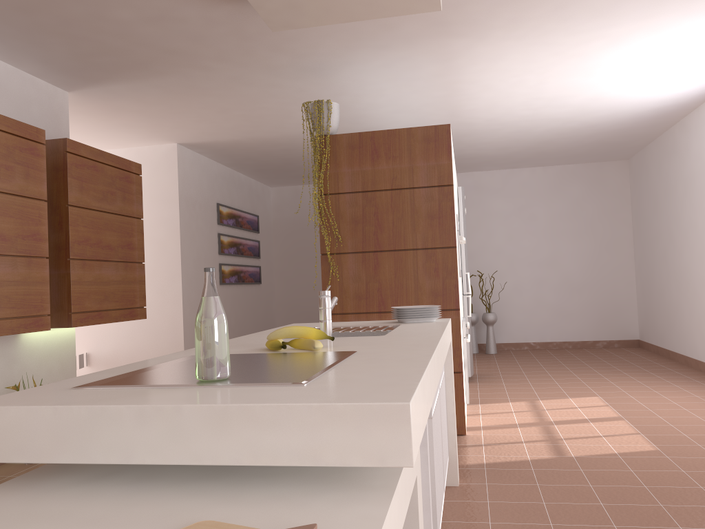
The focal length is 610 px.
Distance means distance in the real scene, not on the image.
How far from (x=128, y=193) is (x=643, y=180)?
6.07m

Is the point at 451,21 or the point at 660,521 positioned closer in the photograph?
the point at 660,521

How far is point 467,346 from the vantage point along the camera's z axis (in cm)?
585

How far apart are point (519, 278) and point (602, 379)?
2.81m

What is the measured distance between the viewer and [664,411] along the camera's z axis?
169 inches

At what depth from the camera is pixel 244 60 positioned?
4.02 metres

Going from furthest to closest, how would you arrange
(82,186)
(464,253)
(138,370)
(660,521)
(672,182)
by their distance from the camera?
(672,182) → (464,253) → (82,186) → (660,521) → (138,370)

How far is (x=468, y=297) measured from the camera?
5.96m

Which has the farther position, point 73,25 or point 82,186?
point 82,186

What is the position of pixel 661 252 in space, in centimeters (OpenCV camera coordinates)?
(353, -14, 696)

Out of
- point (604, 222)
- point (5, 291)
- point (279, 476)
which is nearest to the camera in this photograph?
point (279, 476)

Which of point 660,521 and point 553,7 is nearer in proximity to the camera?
point 660,521

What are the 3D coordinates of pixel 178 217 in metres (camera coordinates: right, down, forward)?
(-1.75, -0.47, 6.14)

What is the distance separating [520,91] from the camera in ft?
16.3

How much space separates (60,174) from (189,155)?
8.66ft

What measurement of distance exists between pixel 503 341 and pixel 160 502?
784cm

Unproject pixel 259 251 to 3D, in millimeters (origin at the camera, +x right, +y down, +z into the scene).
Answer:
(-1284, -175, 8401)

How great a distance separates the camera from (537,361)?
7107 mm

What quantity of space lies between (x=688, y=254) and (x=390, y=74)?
376 cm

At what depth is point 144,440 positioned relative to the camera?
103 cm

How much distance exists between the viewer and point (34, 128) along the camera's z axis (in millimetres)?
3579

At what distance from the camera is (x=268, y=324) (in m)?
8.68

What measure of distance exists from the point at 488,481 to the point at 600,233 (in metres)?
6.07
